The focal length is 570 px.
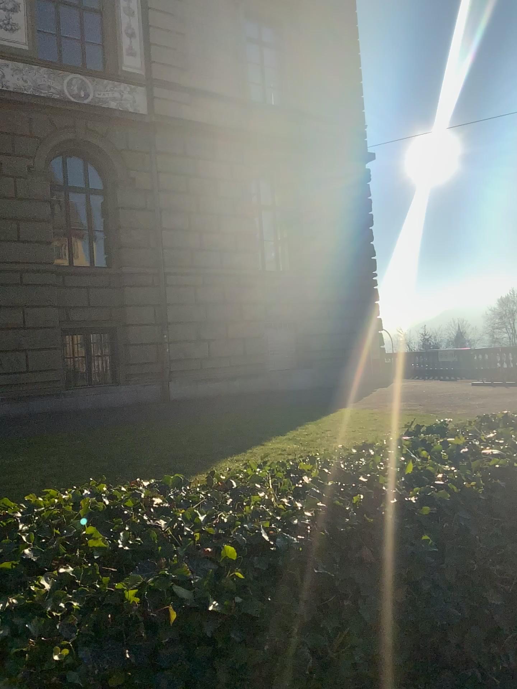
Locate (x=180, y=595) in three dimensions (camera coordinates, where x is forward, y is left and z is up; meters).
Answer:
(1.23, 0.17, -0.55)

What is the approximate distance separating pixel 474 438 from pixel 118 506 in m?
1.44

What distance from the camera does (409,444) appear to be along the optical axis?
2.29 meters

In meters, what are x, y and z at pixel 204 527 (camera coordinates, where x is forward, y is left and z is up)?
(1.49, 0.14, -0.50)

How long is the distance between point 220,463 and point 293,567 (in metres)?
0.77

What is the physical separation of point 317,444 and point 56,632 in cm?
153

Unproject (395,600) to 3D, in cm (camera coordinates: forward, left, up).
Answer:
(144, -35, -66)

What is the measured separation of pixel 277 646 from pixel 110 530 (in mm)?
512

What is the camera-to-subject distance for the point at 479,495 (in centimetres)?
181

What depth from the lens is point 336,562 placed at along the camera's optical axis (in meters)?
1.48

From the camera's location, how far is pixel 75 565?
1306 millimetres

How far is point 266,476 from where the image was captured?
6.12 ft

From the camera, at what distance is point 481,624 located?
1.53 metres

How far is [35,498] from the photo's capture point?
5.35 feet

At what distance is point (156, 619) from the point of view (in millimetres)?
1159

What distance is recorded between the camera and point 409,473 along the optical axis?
1.88 meters
